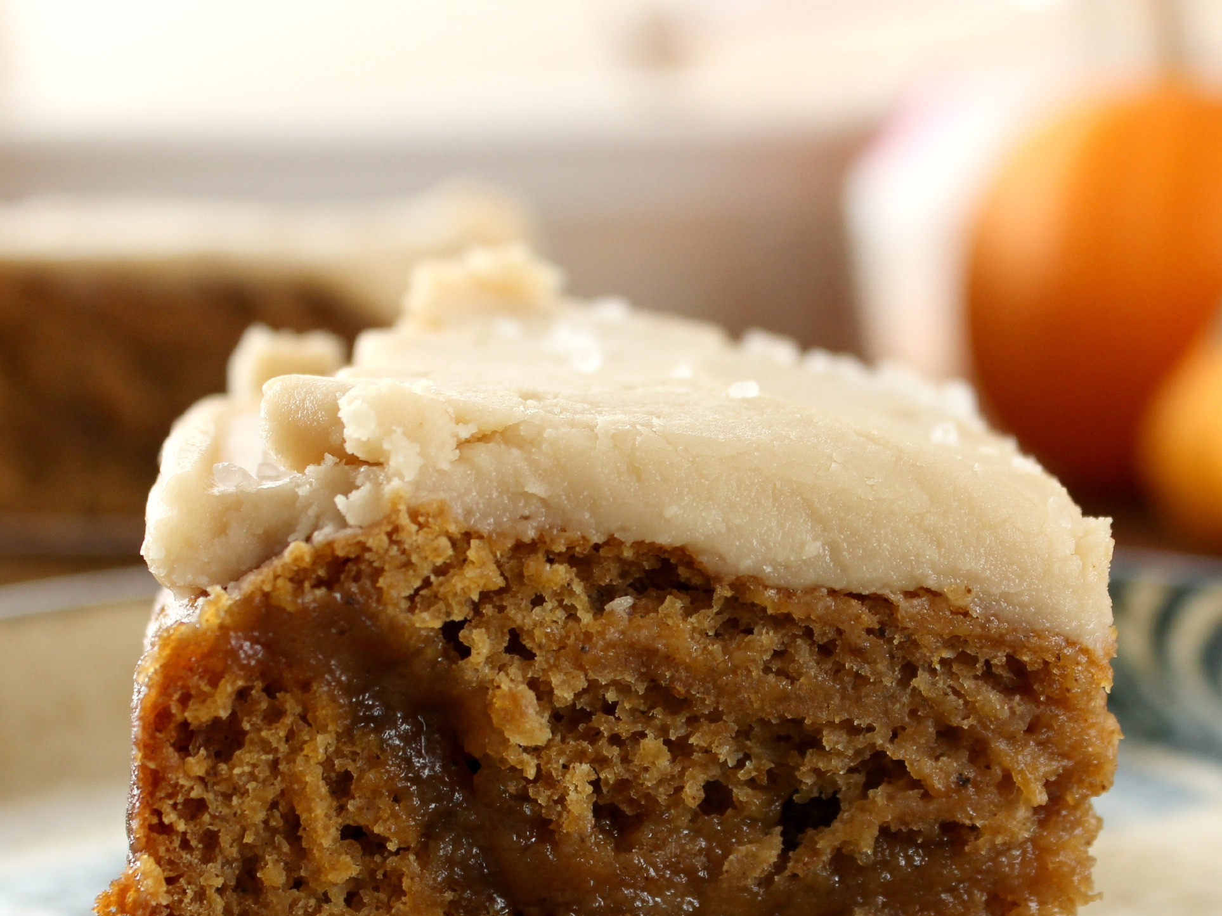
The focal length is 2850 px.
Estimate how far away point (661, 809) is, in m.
0.185
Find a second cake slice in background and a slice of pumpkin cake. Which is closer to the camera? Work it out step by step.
Second cake slice in background: at (103, 329), depth ≈ 34.9 cm
Slice of pumpkin cake: at (606, 714), depth ≈ 18.3 cm
Comparison: 18.3 < 34.9
Closer: slice of pumpkin cake
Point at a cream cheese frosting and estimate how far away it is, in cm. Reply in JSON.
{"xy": [626, 452], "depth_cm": 17.8}
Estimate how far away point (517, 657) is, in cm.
18.1
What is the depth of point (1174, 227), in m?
0.371
